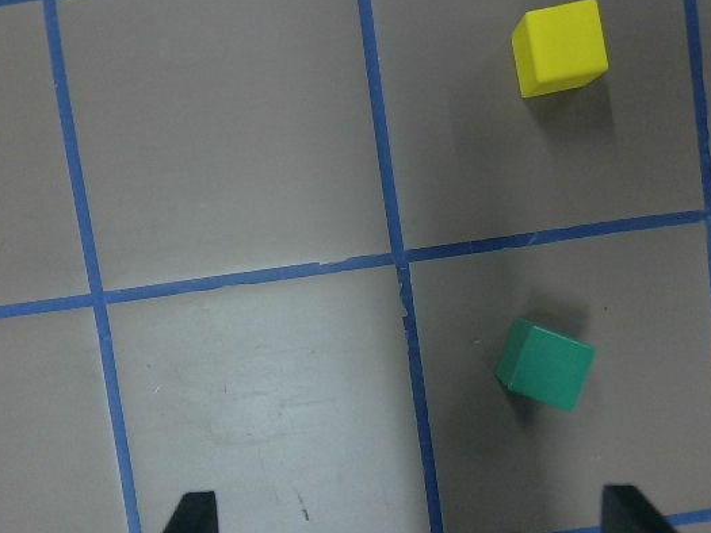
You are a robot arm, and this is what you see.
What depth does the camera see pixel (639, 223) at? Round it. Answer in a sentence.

It's 0.48 metres away.

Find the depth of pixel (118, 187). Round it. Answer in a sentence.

I'd say 0.49 metres.

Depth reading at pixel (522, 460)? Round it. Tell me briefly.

Around 0.49 metres.

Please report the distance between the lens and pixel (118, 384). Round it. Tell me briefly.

Roughly 0.49 metres from the viewpoint.

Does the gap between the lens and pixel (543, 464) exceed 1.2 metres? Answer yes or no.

no

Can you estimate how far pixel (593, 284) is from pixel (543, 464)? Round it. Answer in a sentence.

It comes to 0.15 metres.

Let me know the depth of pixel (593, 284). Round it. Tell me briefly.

Around 0.49 metres.

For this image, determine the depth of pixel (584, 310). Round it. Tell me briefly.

Somewhere near 0.49 metres.

